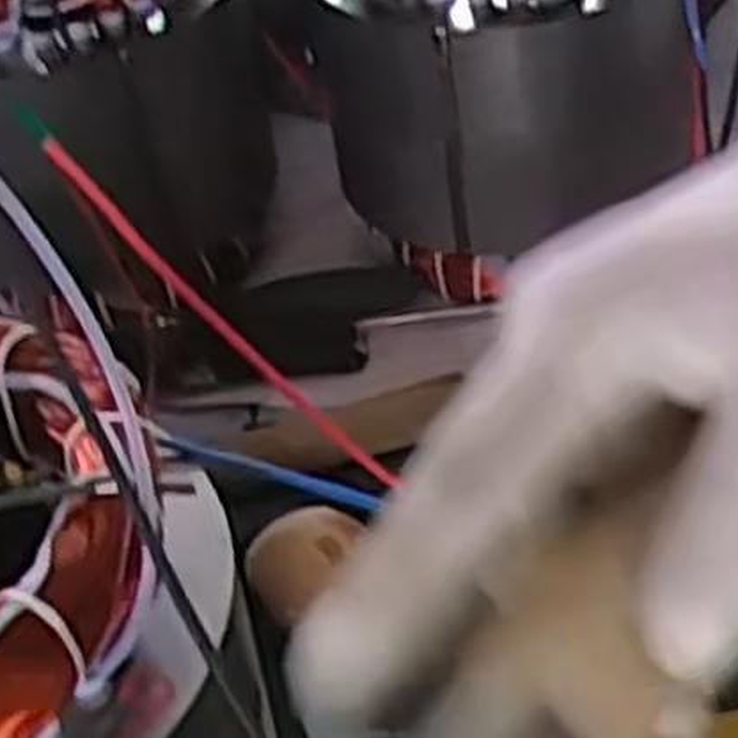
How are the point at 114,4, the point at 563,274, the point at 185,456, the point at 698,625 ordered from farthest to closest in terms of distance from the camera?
1. the point at 114,4
2. the point at 185,456
3. the point at 563,274
4. the point at 698,625

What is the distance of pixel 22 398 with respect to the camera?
0.352 metres

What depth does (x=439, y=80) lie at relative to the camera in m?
0.544

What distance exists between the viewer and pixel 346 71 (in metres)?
0.562

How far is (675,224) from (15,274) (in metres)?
0.395

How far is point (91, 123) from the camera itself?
56.3cm

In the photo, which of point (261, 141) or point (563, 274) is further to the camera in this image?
point (261, 141)

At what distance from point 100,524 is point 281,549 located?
172mm

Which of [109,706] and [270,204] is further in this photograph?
[270,204]

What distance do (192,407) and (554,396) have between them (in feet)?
1.199

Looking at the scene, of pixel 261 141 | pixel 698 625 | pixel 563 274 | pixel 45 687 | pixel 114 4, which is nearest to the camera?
pixel 698 625

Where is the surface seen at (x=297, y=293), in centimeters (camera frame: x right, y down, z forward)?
(-3.1, -3.2, 61.7)

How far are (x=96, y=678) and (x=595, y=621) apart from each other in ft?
0.435

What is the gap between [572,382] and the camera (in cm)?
24.5

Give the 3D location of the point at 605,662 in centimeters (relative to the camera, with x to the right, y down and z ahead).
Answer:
(3.9, 4.9, 23.0)

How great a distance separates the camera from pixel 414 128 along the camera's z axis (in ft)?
1.858

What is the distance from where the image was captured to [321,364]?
600 mm

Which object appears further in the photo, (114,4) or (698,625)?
(114,4)

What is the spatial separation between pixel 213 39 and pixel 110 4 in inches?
1.79

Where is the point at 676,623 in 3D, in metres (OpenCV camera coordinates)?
(0.050, 0.041, 0.227)

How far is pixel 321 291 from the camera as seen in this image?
0.618 metres

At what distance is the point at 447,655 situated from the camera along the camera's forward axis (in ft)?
0.733
